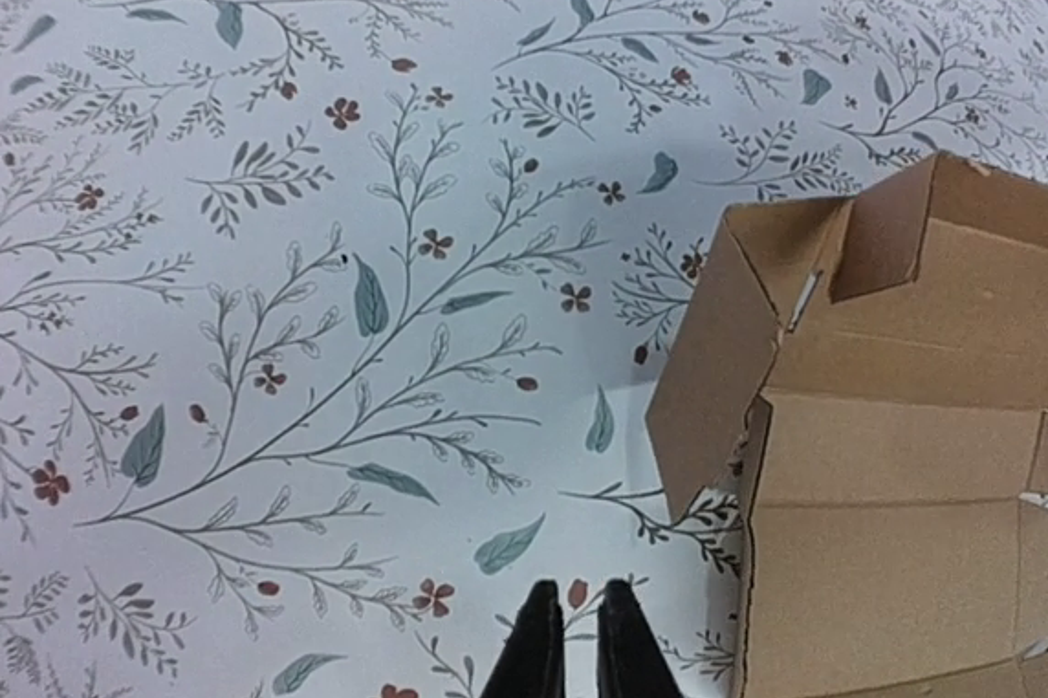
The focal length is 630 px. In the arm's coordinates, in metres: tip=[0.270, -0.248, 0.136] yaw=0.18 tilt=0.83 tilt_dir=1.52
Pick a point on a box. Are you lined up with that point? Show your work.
Box: at (913, 350)
Going straight down, the gripper lands at: (491, 554)
Gap right in the picture: about 0.161 m
Gap up in the picture: about 0.075 m
Picture right, in the arm's axes = (cos(yaw), sin(yaw)) = (cos(0.18), sin(0.18)) = (0.984, 0.179)
Picture up, in the arm's axes = (-sin(yaw), cos(yaw)) = (-0.179, 0.984)
Move = gap right * picture right + gap up * picture up = 0.161 * (0.984, 0.179) + 0.075 * (-0.179, 0.984) = (0.145, 0.103) m
Target = tip + move = (0.270, -0.248) + (0.145, 0.103) = (0.415, -0.145) m
Distance to move = sqrt(0.145^2 + 0.103^2) = 0.178 m
Lined up (within 0.02 m)? 0.178 >= 0.02, so no
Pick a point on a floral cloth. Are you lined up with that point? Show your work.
Floral cloth: at (380, 140)
Going straight down, the gripper lands at: (491, 554)
Gap right in the picture: about -0.059 m
Gap up in the picture: about 0.171 m
Picture right, in the arm's axes = (cos(yaw), sin(yaw)) = (cos(0.18), sin(0.18)) = (0.984, 0.179)
Picture up, in the arm's axes = (-sin(yaw), cos(yaw)) = (-0.179, 0.984)
Move = gap right * picture right + gap up * picture up = -0.059 * (0.984, 0.179) + 0.171 * (-0.179, 0.984) = (-0.089, 0.158) m
Target = tip + move = (0.270, -0.248) + (-0.089, 0.158) = (0.181, -0.090) m
Distance to move = sqrt((-0.089)^2 + 0.158^2) = 0.181 m
Lined up (within 0.02 m)? 0.181 >= 0.02, so no
